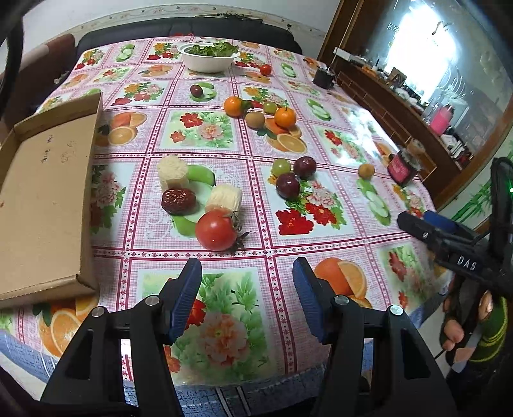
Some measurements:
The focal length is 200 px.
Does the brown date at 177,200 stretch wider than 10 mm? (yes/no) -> yes
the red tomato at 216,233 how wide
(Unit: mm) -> 30
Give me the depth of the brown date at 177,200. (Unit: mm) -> 164
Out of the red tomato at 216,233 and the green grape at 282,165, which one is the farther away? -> green grape
